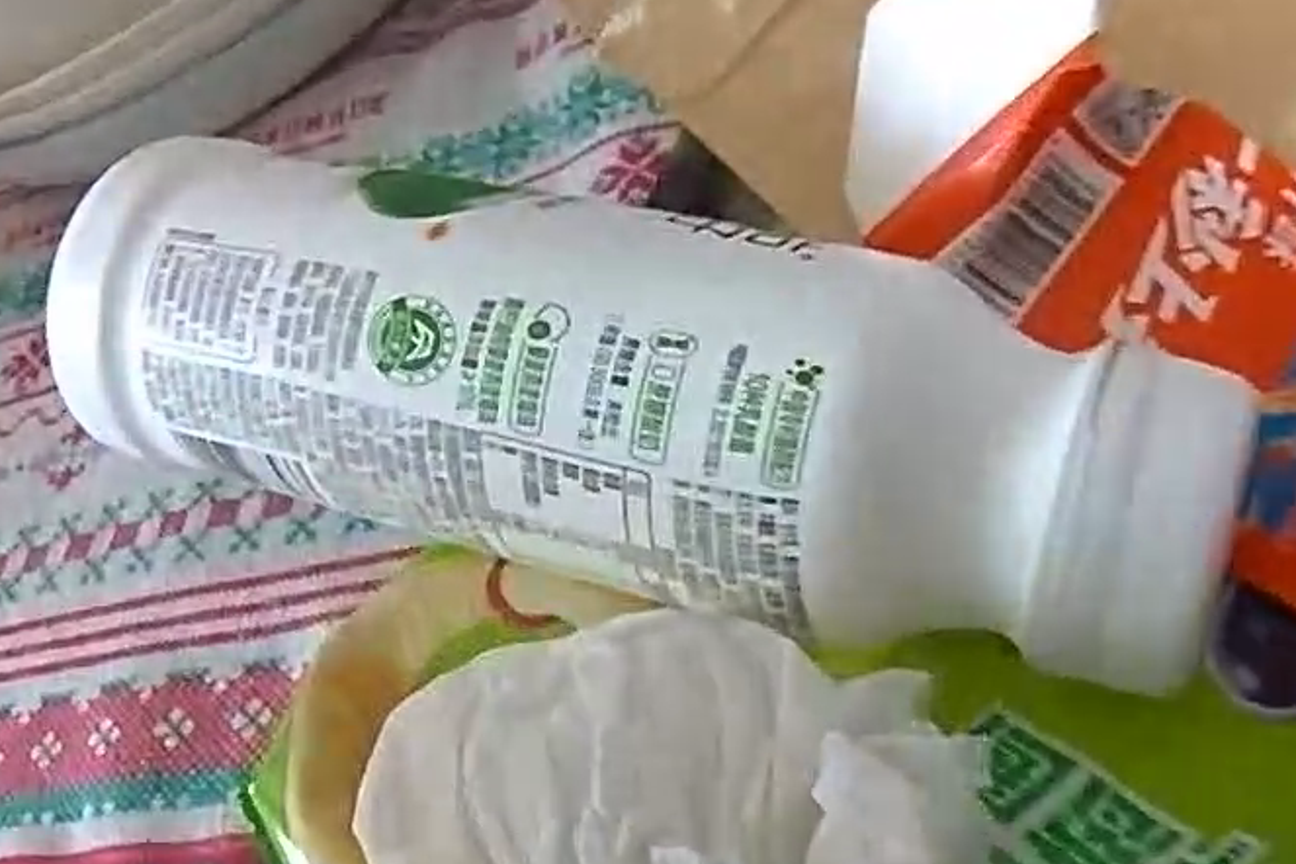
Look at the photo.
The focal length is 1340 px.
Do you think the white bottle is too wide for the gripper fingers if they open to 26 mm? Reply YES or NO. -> YES
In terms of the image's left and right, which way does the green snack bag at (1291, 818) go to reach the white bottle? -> left
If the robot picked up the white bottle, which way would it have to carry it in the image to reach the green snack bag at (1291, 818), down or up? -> down
